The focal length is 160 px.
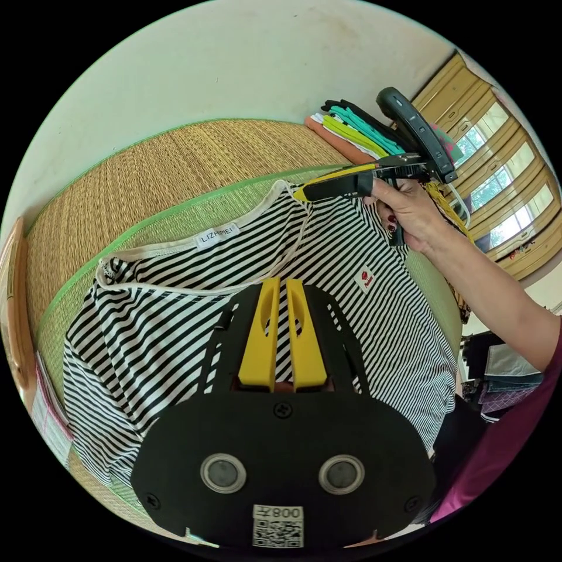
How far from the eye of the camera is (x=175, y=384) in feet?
0.415

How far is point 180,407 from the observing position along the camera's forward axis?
4.4 centimetres

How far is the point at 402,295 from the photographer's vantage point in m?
0.293

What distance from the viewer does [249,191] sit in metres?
0.241

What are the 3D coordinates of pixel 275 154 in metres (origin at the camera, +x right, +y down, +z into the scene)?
(-0.020, -0.301, 0.306)

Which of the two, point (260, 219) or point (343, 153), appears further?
point (343, 153)

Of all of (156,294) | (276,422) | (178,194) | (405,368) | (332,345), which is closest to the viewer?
(276,422)

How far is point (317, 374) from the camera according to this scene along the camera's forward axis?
0.063m

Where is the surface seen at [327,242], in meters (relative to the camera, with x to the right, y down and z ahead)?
(0.071, -0.072, 0.258)

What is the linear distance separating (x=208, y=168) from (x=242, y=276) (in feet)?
0.716

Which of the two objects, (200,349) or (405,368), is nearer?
(200,349)

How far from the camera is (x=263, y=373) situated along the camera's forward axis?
2.50 inches

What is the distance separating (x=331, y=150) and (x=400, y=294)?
50.9cm

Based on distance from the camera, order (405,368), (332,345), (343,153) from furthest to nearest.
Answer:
1. (343,153)
2. (405,368)
3. (332,345)

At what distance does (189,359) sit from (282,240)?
184 mm

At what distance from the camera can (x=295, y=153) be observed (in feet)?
1.111

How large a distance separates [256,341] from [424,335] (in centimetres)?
40.7

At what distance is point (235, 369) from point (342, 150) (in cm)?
68.0

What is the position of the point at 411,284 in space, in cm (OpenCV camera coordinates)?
(28.7, -0.2, 30.4)

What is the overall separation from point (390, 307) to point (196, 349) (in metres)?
0.318

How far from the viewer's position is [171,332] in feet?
0.463

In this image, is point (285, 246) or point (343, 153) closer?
point (285, 246)

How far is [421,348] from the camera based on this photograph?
0.899 feet
